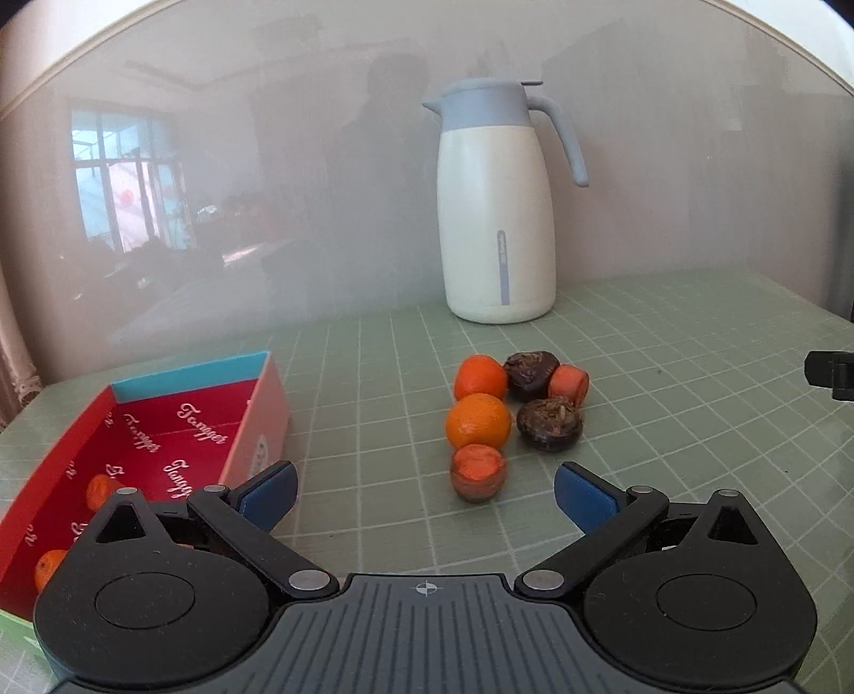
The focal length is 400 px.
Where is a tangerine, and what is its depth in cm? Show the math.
Location: (479, 418)
Edges: (445, 421), (512, 420)
Apparent size = √((512 − 445)² + (421 − 420)²) = 67 px
Actual size ≈ 4.0 cm
Depth = focal length × actual size / apparent size = 400 × 4.0 / 67 = 23.9 cm
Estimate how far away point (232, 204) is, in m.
0.443
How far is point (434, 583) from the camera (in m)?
0.061
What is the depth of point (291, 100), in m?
0.396
